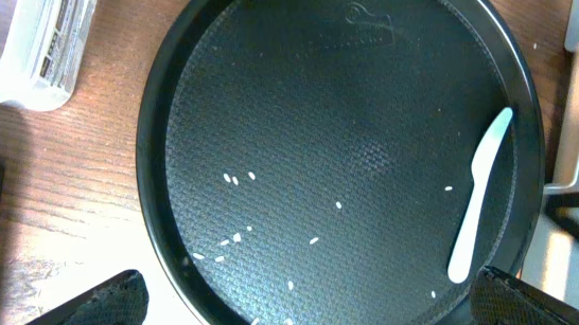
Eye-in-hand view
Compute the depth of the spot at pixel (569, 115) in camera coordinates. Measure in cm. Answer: 34.4 cm.
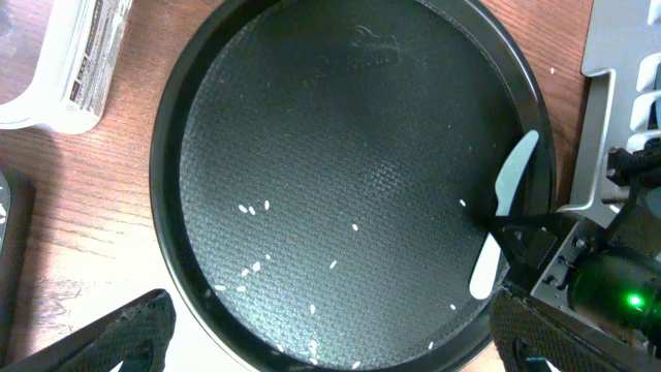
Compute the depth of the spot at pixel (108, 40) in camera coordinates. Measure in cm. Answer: 19.1 cm.
